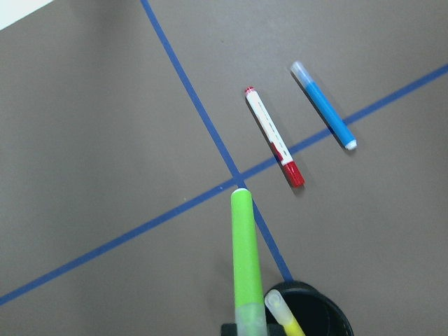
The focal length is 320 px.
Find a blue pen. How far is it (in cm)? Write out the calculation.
Location: (333, 119)
Edge pixels: (293, 64), (353, 148)
Size in the image = sqrt((353 - 293)^2 + (148 - 64)^2) = 103 px
Physical size: about 13.8 cm
Depth = focal length * physical size / size in the image = 320 * 13.8 / 103 = 42.9 cm
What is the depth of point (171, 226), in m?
0.419
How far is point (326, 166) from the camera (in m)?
0.408
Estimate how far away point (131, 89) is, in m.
0.473
